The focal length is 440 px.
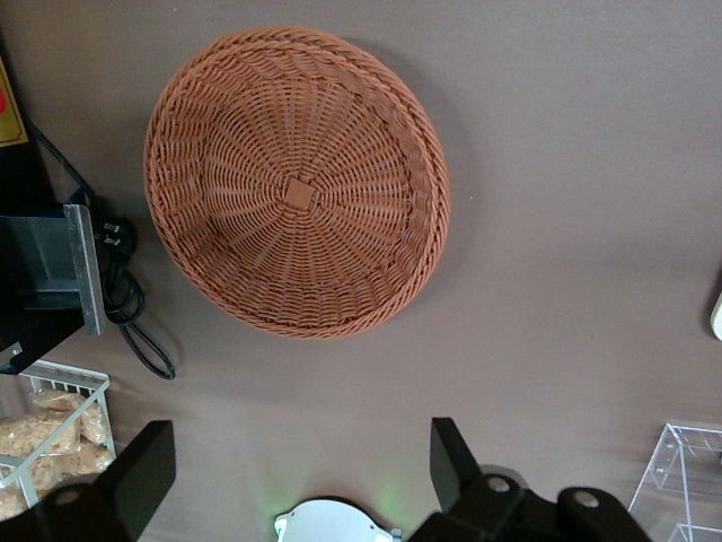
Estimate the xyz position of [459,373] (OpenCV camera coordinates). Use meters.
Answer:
(0.114, 0.115, 0.523)

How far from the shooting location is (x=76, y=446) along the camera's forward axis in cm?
61.2

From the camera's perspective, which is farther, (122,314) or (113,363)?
(113,363)

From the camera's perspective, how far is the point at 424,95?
394mm

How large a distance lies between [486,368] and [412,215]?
0.698 feet

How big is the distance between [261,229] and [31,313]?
27.6 cm

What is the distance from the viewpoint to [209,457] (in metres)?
0.670

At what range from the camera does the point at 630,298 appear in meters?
0.448

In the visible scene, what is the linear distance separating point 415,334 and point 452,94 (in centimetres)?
26.0

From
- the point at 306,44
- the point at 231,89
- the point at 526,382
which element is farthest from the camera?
the point at 526,382

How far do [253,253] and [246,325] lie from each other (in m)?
0.109

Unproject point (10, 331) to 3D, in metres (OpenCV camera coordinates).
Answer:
(-0.370, 0.057, 0.456)

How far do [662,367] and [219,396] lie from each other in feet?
1.802

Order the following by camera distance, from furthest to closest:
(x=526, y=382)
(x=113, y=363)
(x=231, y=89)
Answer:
(x=113, y=363)
(x=526, y=382)
(x=231, y=89)

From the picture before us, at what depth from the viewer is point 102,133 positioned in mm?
462

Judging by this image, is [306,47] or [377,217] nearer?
[306,47]

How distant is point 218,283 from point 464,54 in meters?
0.328

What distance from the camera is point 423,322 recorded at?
499 mm

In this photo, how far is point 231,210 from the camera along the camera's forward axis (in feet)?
1.515

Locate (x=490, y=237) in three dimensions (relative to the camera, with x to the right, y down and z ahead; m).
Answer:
(0.127, -0.040, 0.442)

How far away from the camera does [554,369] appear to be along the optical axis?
50.0cm

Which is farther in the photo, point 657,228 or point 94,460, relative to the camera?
point 94,460

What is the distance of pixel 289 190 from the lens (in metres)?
0.437
